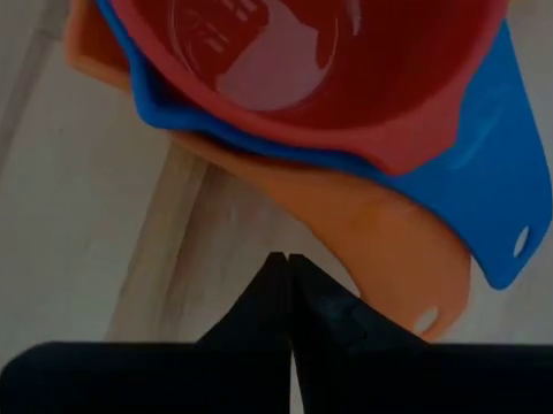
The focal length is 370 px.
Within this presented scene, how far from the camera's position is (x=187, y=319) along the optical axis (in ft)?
0.408

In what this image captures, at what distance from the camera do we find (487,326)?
16.6cm

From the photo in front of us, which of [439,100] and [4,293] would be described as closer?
[439,100]

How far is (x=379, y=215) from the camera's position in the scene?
8.1 centimetres

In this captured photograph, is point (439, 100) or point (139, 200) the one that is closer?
point (439, 100)

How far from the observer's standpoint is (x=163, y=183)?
0.118 metres

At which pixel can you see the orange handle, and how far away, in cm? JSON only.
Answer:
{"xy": [395, 253], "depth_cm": 8.6}

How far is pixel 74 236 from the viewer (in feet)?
0.365

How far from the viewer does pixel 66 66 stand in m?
0.107

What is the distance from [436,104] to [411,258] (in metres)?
0.037

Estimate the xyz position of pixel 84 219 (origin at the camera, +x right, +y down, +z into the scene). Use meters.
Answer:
(-0.059, 0.004, 0.112)

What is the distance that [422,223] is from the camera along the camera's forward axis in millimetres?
86

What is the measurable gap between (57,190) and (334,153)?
8.7 centimetres

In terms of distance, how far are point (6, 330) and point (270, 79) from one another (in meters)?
0.107

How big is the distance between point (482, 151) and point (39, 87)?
0.118 meters

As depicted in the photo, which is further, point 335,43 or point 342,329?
point 335,43

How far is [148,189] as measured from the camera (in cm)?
11.7

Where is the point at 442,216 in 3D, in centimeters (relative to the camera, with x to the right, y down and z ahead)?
(3.8, 0.2, 8.6)
